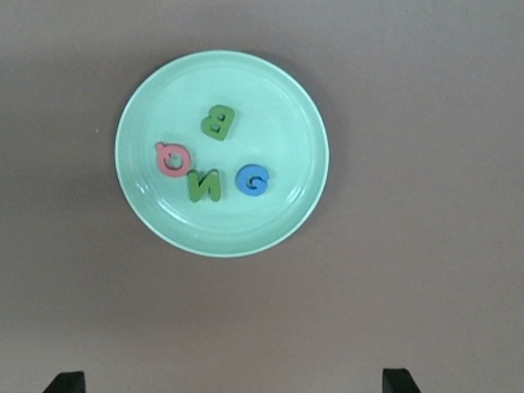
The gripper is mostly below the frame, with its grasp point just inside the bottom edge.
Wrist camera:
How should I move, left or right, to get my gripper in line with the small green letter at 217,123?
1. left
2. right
1.
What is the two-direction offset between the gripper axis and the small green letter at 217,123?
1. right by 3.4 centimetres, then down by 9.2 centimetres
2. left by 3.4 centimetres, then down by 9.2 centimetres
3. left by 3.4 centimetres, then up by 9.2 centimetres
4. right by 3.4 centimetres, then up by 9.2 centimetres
3.
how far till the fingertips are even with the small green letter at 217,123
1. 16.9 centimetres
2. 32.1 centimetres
2.
